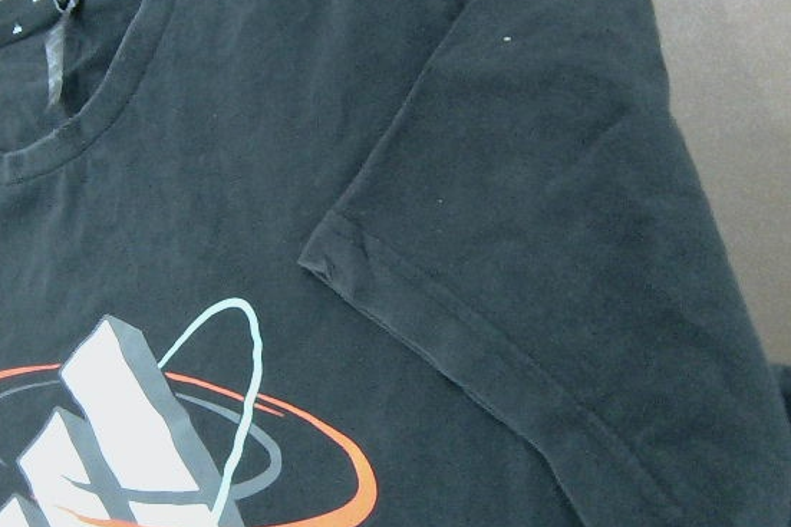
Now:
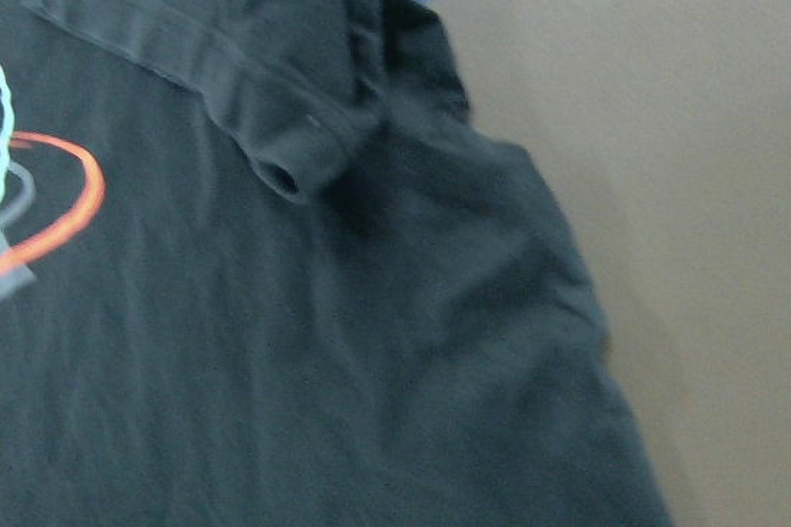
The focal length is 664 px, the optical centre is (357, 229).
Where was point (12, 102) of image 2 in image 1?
[263, 359]
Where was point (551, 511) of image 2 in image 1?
out of view
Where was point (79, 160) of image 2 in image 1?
[347, 454]
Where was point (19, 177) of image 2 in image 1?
[265, 448]
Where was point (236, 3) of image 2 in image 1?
[638, 403]
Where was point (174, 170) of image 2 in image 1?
[476, 511]
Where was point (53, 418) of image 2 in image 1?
out of view
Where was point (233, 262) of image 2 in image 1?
out of view
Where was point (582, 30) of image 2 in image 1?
out of view
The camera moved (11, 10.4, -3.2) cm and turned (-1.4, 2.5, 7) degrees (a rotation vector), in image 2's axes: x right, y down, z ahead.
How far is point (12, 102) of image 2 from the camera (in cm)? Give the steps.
In image 1: (263, 359)
Lens distortion: small
Corrected for the turn = (263, 359) rotated by (1.4, -2.5, -7) degrees = (249, 355)
Parallax in y = 355 - 102 = 253 px
Pixels from centre = 355 - 229 = 126 px
Depth = (focal length · move down - pixels from centre · move ahead) / parallax = (664 · 10.4 - 126 · (-3.2)) / 253 = (6905.6 - (-403.2)) / 253 = 7308.8 / 253 = 28.9 cm
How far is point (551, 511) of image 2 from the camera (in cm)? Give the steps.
In image 1: out of view, so can't triangulate
Depth ≈ 19.6 cm
